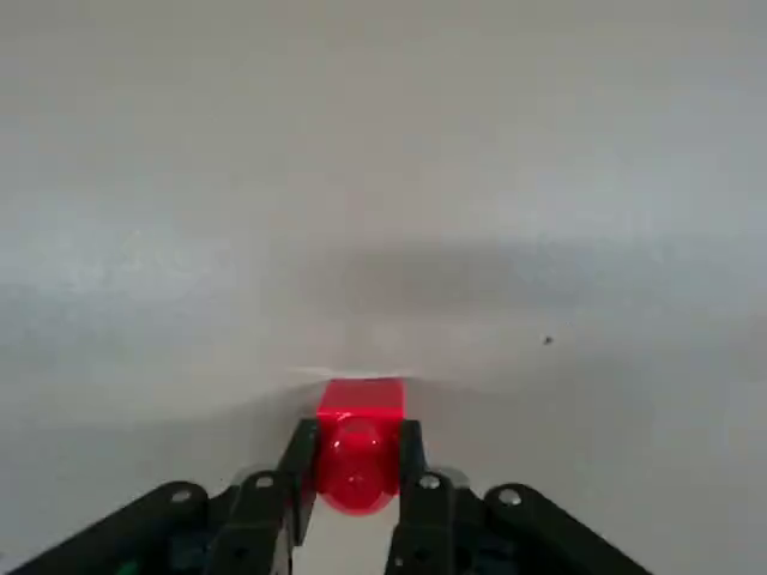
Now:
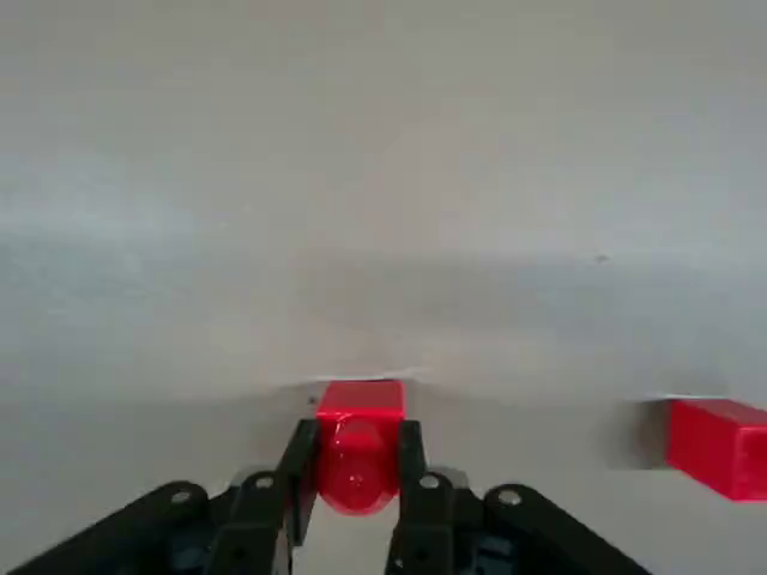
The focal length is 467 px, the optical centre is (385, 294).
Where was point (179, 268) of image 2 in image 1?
[435, 227]
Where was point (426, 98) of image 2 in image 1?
[632, 49]
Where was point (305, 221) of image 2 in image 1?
[540, 171]
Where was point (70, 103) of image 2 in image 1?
[325, 86]
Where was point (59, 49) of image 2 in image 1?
[312, 39]
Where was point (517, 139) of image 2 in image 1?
[715, 76]
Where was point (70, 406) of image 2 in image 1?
[350, 366]
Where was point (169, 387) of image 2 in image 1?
[436, 338]
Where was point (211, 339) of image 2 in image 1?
[469, 289]
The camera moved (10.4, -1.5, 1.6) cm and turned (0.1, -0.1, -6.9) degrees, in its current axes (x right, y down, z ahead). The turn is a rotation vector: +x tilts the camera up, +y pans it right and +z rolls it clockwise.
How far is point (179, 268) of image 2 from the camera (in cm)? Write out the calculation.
In image 1: (435, 227)
Lens distortion: small
Without the rotation = (435, 227) rotated by (-0.1, 0.1, 6.9) degrees = (443, 234)
Shift in x = 443 - 179 = 264 px
Pixels from centre = 443 - 385 = 58 px
Depth = (focal length × move right - pixels from centre × move ahead) / shift = (467 × 10.4 - 58 × 1.6) / 264 = (4856.8 - 92.8) / 264 = 4764 / 264 = 18.0 cm
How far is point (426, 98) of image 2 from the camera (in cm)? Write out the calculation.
In image 1: (632, 49)
Lens distortion: small
Without the rotation = (632, 49) rotated by (-0.1, 0.1, 6.9) degrees = (660, 81)
Shift in x = 660 - 426 = 234 px
Pixels from centre = 660 - 385 = 275 px
Depth = (focal length × move right - pixels from centre × move ahead) / shift = (467 × 10.4 - 275 × 1.6) / 234 = (4856.8 - 440) / 234 = 4416.8 / 234 = 18.9 cm
